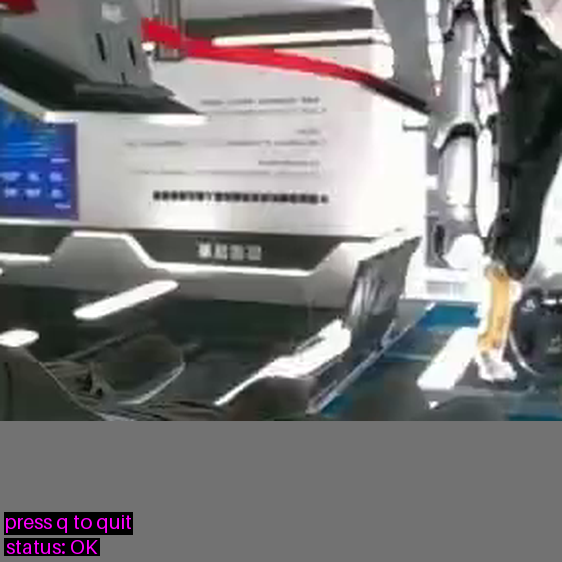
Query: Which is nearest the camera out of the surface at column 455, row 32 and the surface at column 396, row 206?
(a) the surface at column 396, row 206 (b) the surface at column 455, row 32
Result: (b) the surface at column 455, row 32
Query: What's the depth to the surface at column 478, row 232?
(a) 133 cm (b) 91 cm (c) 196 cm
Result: (c) 196 cm
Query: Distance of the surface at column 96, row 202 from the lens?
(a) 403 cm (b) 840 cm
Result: (b) 840 cm
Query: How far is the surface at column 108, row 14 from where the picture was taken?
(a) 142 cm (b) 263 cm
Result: (a) 142 cm
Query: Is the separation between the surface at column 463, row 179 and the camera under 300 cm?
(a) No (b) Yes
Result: (b) Yes
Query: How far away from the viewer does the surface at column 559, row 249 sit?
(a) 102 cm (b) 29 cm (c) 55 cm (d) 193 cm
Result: (d) 193 cm
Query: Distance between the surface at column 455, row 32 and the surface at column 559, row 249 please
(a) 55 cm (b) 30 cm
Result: (a) 55 cm
